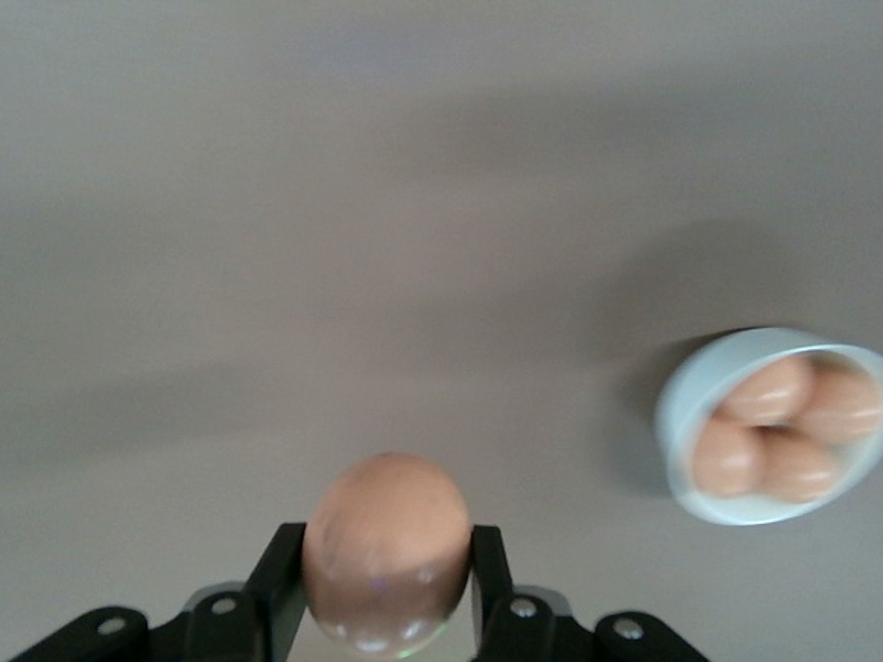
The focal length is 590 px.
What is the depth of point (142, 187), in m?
0.262
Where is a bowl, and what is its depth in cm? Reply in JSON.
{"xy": [780, 425], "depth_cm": 32.1}
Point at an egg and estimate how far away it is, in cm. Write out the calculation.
Position in the image: (385, 551)
Endpoints: (387, 454), (387, 658)
Size in pixels = 658 − 454 = 204 px
True size ≈ 4.8 cm
Distance from the camera = focal length × true size ÷ size in pixels = 590 × 4.8 ÷ 204 = 13.9 cm
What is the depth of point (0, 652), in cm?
38.2
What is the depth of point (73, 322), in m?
0.287
